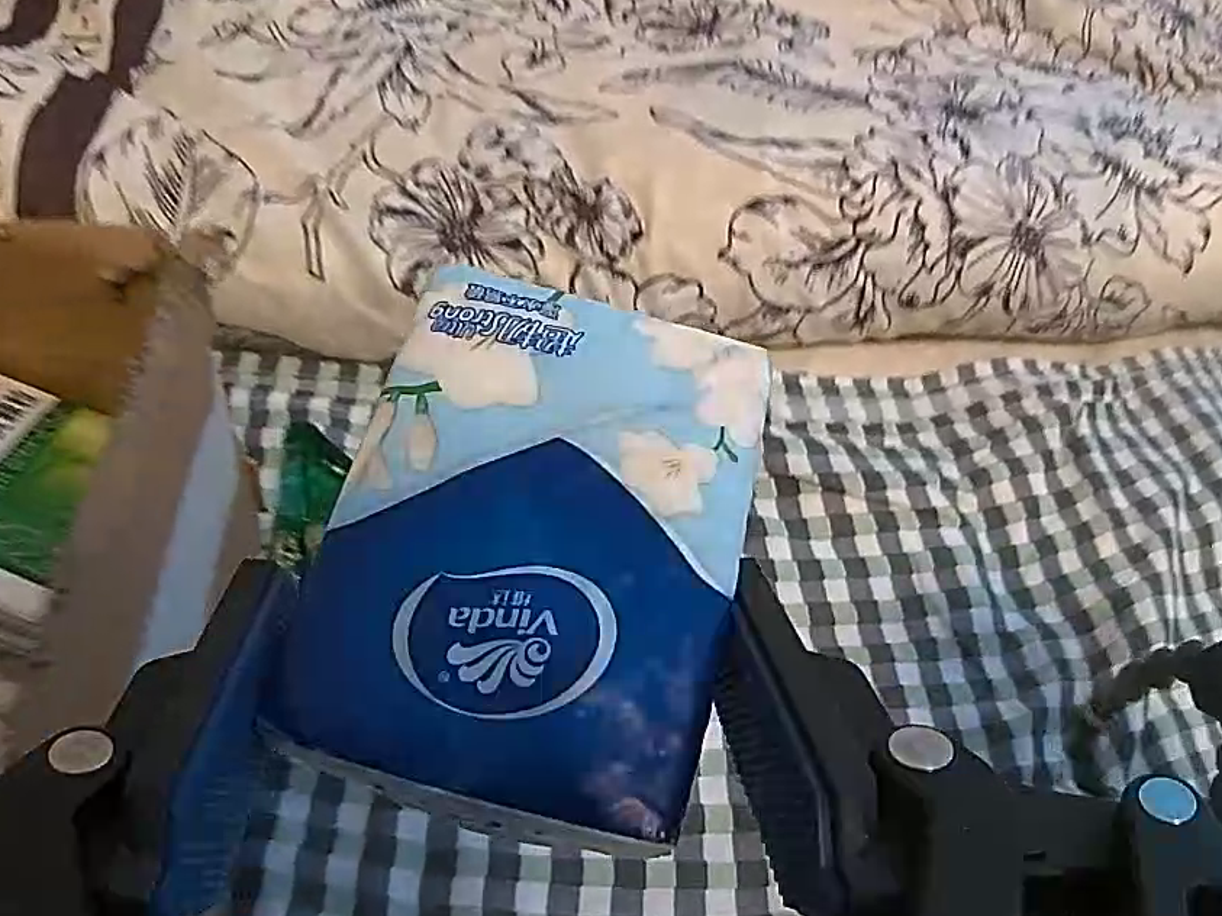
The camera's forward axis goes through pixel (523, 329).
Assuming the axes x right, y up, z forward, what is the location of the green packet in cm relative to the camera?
[-6.2, -3.9, 30.3]
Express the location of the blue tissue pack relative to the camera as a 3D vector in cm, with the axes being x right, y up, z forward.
[0.2, -3.0, 9.5]
